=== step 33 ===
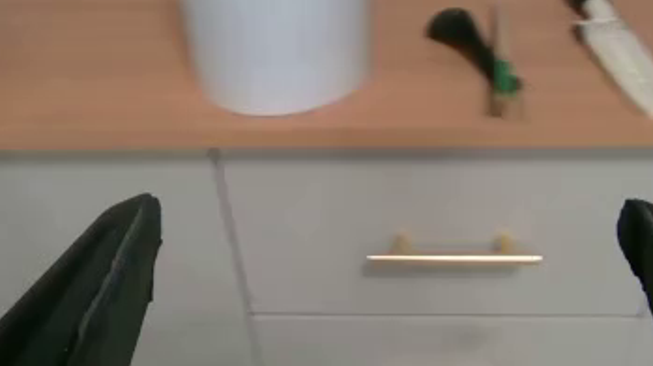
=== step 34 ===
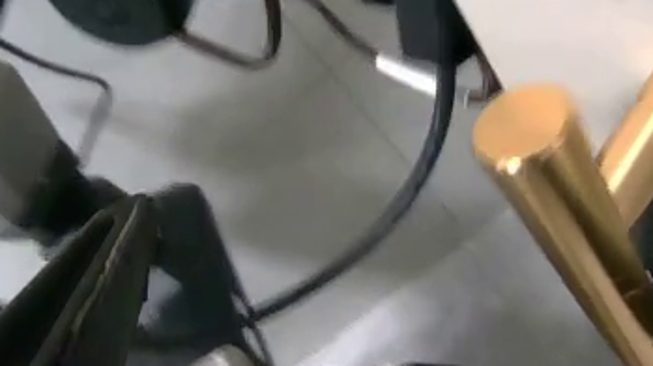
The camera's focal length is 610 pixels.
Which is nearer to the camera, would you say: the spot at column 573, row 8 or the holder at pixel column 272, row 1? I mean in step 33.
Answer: the holder at pixel column 272, row 1
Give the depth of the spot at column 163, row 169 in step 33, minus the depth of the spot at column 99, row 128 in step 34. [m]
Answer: -0.145 m
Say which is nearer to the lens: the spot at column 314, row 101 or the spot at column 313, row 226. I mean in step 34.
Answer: the spot at column 314, row 101
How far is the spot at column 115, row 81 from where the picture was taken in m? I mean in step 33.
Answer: roughly 0.518 m
